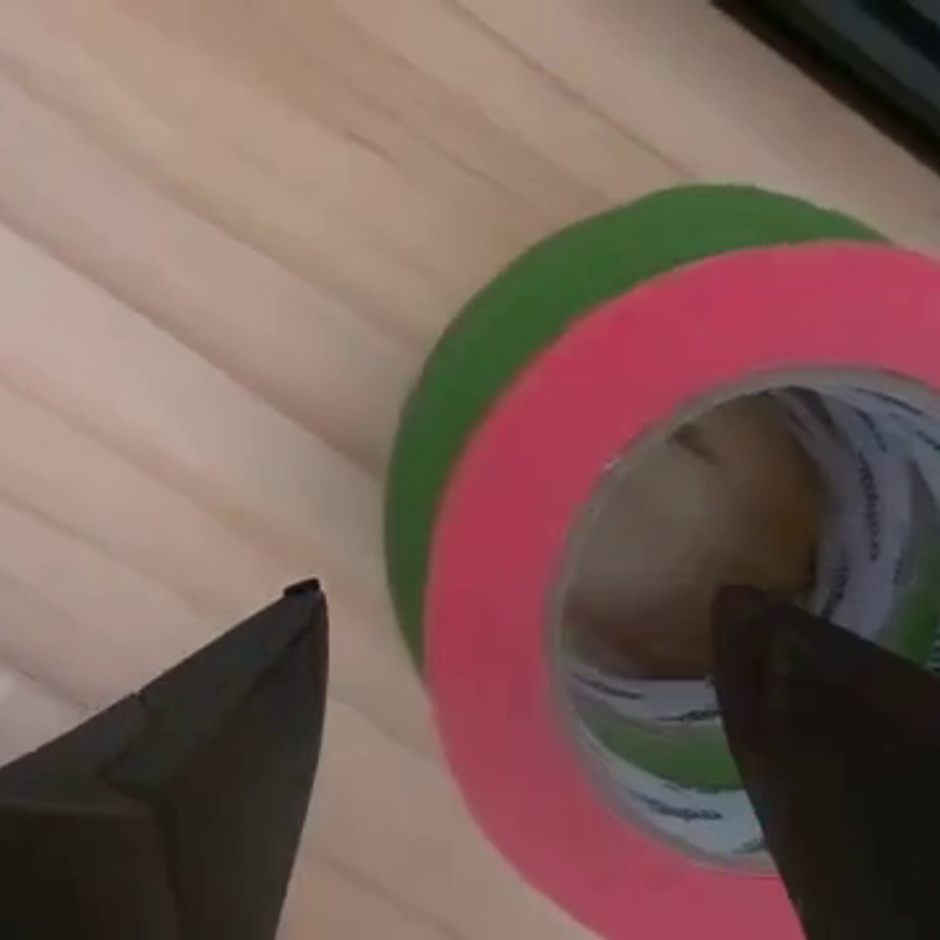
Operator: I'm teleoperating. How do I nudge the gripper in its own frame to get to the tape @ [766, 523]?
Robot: 2.6 in right; 1.1 in down; 3.7 in forward
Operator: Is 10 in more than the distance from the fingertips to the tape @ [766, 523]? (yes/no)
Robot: yes
